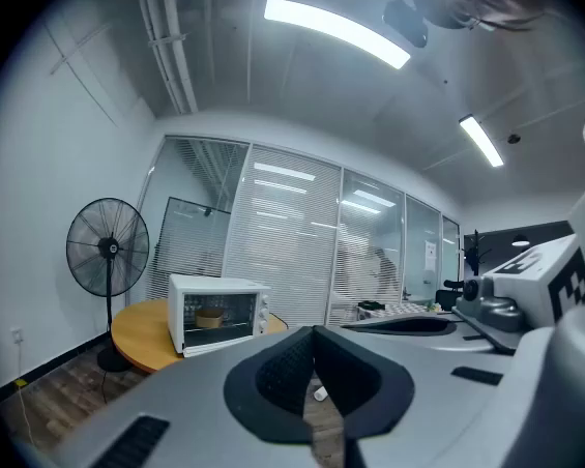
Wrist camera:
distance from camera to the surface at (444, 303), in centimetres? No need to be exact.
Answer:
It's roughly 159 centimetres from the lens.
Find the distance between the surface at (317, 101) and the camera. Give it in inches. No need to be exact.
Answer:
71 inches.
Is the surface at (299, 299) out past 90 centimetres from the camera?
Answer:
yep
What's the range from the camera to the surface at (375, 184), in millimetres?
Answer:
Looks like 1872 millimetres.
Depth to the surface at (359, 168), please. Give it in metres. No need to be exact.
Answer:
It's roughly 1.85 metres from the lens.
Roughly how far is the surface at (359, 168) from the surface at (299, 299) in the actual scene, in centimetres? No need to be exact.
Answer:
Just about 176 centimetres.
